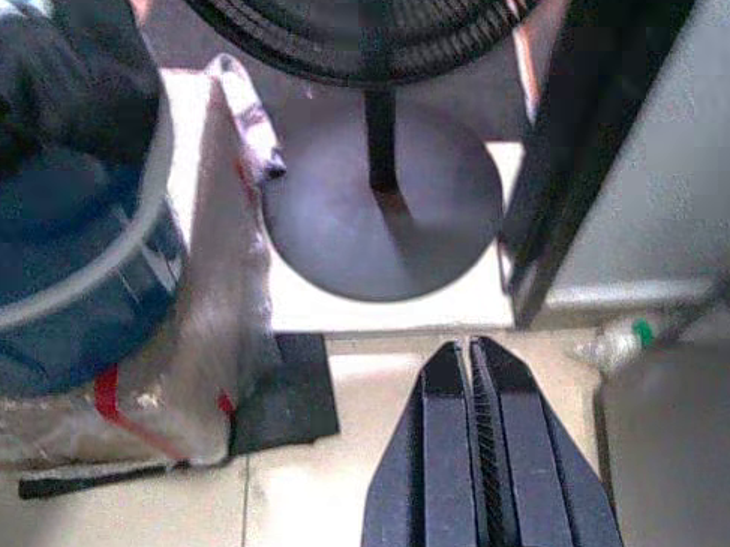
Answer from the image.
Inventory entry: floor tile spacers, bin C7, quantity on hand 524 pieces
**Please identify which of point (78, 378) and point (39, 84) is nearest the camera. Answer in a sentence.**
I'd say point (39, 84).

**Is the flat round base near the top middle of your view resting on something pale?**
Yes, it is.

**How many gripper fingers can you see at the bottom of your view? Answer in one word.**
Two

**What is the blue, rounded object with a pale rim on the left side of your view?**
It looks like a blue tub or bucket.

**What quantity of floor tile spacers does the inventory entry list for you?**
524 pieces

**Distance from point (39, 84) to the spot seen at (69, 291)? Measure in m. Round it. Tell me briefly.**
Around 0.20 metres, point to point.

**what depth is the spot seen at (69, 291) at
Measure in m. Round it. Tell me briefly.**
0.39 metres.

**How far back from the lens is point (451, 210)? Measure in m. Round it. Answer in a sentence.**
It's 0.80 metres away.

